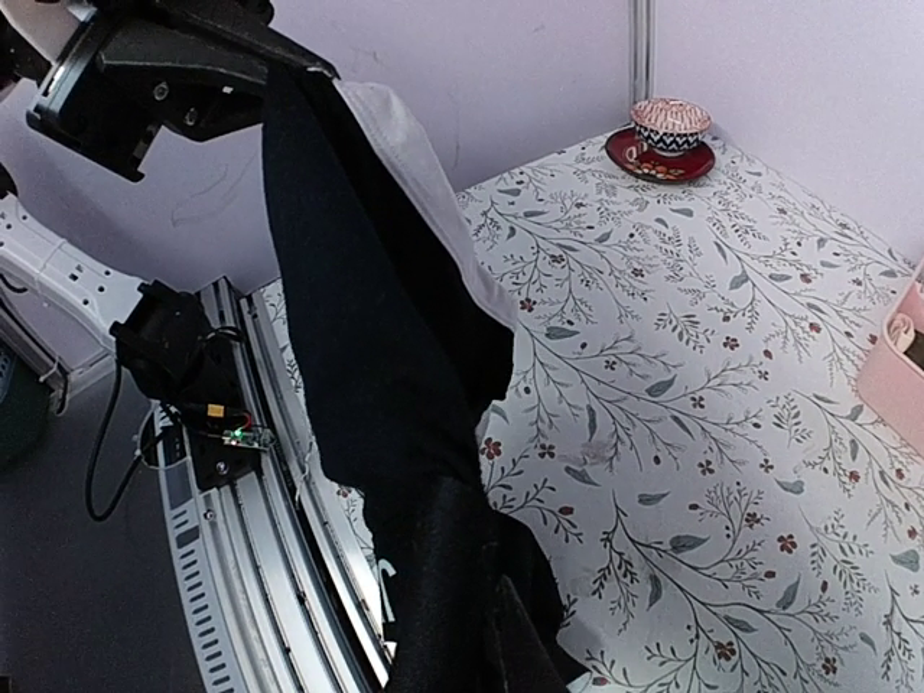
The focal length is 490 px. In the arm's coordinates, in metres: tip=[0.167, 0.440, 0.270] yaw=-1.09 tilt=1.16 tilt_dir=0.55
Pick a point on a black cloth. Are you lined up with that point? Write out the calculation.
Black cloth: at (361, 318)
Going straight down, the gripper lands at: (532, 663)
Offset right in the picture ~ -0.023 m
Offset up in the picture ~ 0.062 m
Picture right, in the arm's axes = (cos(yaw), sin(yaw)) = (cos(-1.09), sin(-1.09)) = (0.462, -0.887)
Picture up, in the arm's axes = (-sin(yaw), cos(yaw)) = (0.887, 0.462)
Move = offset right * picture right + offset up * picture up = -0.023 * (0.462, -0.887) + 0.062 * (0.887, 0.462) = (0.044, 0.049) m
Goal = tip + move = (0.167, 0.440) + (0.044, 0.049) = (0.211, 0.489) m
Distance to move = sqrt(0.044**2 + 0.049**2) = 0.066 m
Lined up (within 0.02 m)? 0.066 >= 0.02, so no
